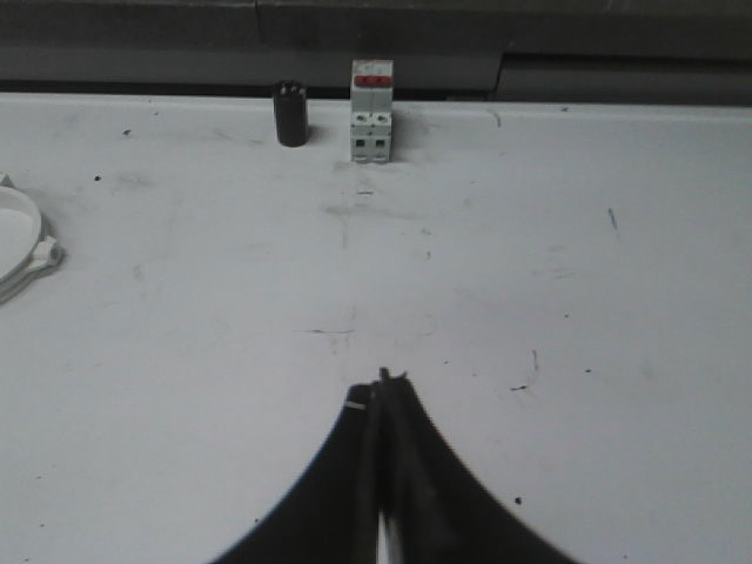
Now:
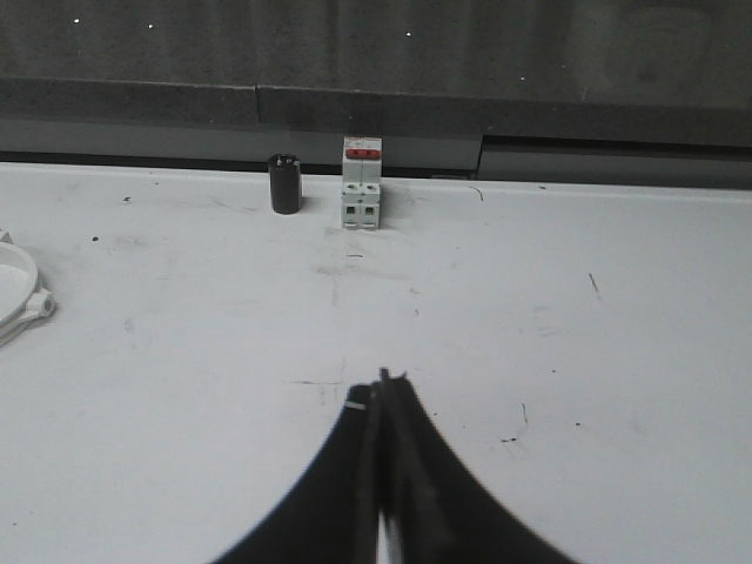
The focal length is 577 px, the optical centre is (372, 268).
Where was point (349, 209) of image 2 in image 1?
[359, 142]
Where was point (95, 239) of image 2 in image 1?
[98, 178]
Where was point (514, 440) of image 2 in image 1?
[523, 388]
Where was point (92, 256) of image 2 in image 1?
[95, 198]
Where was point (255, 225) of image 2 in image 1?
[261, 159]
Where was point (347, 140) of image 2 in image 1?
[355, 63]
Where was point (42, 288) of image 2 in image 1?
[48, 235]
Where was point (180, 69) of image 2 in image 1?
out of view
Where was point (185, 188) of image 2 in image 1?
[186, 118]
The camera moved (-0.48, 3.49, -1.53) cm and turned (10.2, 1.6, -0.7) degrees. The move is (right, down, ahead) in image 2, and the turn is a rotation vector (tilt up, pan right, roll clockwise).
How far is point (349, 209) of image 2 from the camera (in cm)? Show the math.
Same point in image 1: (359, 142)
Lens distortion: small
With the camera's turn undone = (359, 142) rotated by (-10.2, -1.6, 0.7) degrees = (344, 246)
Disparity in y = 246 − 209 = 37 px
Pixels from centre = 246 − 268 = -22 px
Depth = (focal length × move down − pixels from centre × move ahead) ÷ disparity = (577 × 3.49 − (-22) × (-1.53)) ÷ 37 = (2013.73 − 33.66) ÷ 37 = 1980.07 ÷ 37 = 53.5 cm
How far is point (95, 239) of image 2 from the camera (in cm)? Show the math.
Same point in image 1: (98, 178)
Lens distortion: small
With the camera's turn undone = (98, 178) rotated by (-10.2, -1.6, 0.7) degrees = (82, 277)
Disparity in y = 277 − 239 = 38 px
Pixels from centre = 277 − 268 = 9 px
Depth = (focal length × move down − pixels from centre × move ahead) ÷ disparity = (577 × 3.49 − 9 × (-1.53)) ÷ 38 = (2013.73 − (-13.77)) ÷ 38 = 2027.5 ÷ 38 = 53.4 cm
